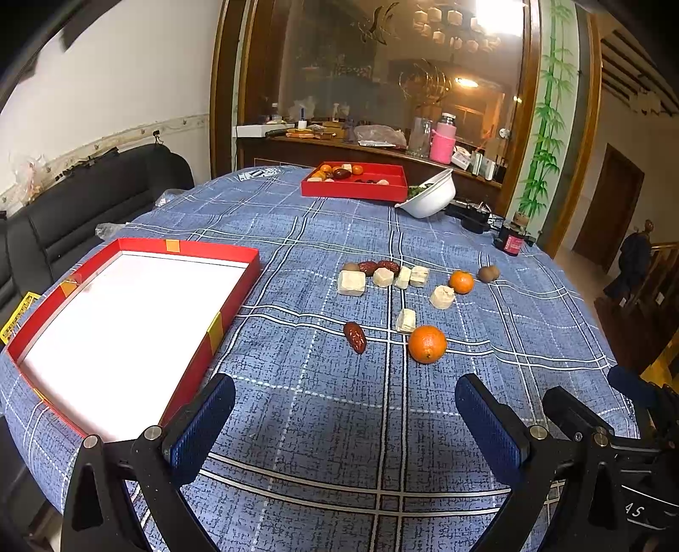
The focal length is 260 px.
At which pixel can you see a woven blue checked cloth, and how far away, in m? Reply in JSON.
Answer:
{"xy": [323, 408], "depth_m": 0.183}

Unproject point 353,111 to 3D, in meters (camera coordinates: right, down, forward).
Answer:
(0.054, -0.839, 0.929)

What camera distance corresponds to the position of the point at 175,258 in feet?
0.992

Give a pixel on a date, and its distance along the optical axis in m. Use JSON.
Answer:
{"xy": [354, 336], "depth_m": 0.231}

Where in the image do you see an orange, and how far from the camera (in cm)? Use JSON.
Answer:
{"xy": [427, 344], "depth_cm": 21.1}

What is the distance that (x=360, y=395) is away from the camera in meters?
0.196

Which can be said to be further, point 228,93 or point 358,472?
point 228,93

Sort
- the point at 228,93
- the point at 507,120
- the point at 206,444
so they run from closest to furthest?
the point at 206,444 < the point at 507,120 < the point at 228,93

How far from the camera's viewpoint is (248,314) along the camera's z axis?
0.250 m

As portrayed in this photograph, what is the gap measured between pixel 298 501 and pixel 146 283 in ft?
0.959

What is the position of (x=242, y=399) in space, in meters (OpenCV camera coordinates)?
(-0.075, 0.074, 0.179)

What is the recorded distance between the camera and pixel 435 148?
0.739m

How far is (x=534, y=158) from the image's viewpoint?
2.207ft

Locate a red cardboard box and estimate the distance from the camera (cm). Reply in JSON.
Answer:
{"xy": [238, 289], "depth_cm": 24.6}

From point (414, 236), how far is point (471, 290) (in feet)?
0.440

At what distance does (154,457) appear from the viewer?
0.164 feet

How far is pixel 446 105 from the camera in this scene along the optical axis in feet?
2.422

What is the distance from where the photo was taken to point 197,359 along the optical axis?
0.172 m

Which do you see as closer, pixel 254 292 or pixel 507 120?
pixel 254 292

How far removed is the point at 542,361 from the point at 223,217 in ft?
1.748

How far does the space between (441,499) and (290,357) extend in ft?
0.542
